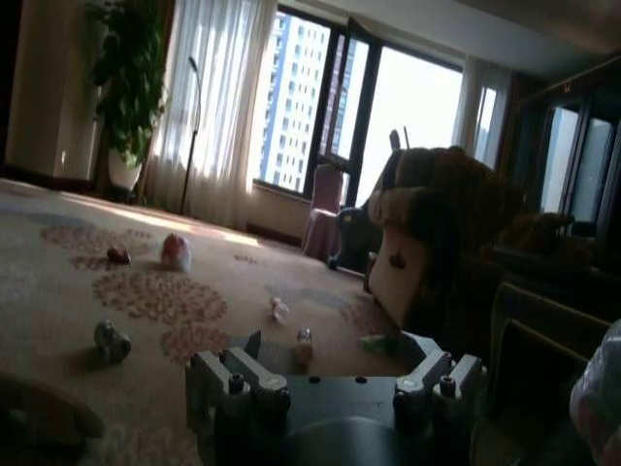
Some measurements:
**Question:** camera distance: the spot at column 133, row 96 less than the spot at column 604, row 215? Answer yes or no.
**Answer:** No.

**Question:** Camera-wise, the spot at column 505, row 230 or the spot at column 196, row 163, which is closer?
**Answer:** The spot at column 505, row 230.

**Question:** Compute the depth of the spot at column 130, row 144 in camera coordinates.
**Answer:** 319 cm.

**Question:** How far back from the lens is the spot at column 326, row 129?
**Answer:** 424 cm.

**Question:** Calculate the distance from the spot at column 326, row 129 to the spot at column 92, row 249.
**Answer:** 308 cm.

